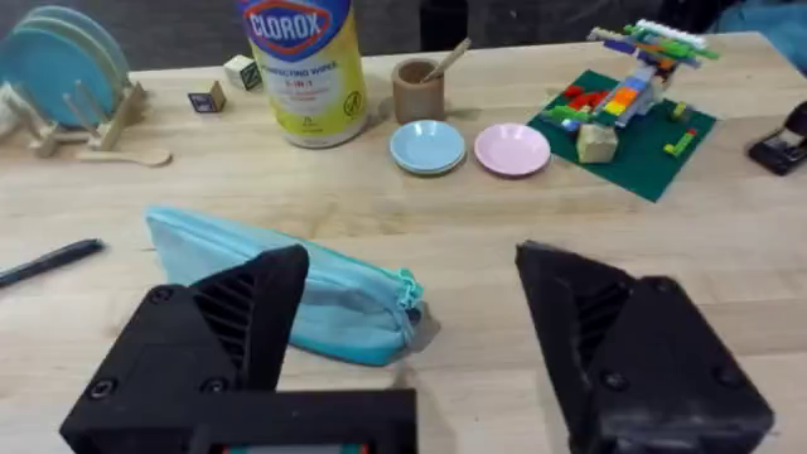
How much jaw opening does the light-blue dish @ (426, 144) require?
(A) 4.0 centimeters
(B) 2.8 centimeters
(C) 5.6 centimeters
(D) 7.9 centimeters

D

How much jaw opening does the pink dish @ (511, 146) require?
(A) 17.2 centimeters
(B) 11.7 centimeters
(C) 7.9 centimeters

C

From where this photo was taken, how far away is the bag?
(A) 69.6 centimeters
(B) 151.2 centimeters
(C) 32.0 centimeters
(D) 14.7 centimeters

C

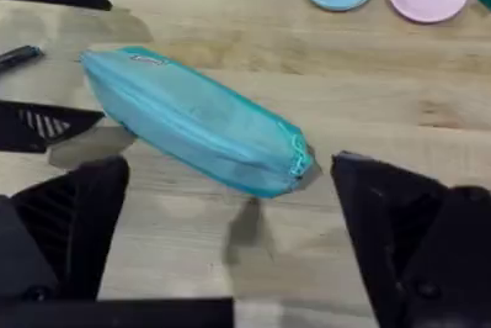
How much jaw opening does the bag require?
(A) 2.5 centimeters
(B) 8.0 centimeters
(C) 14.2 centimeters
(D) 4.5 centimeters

B

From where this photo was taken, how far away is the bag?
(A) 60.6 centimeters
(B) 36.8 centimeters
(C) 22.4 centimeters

B

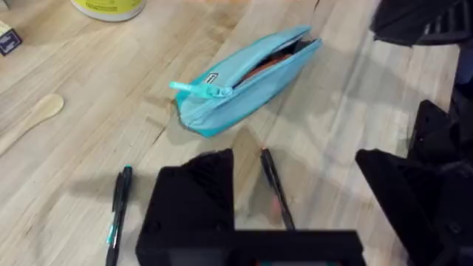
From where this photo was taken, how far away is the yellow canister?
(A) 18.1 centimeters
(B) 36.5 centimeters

B

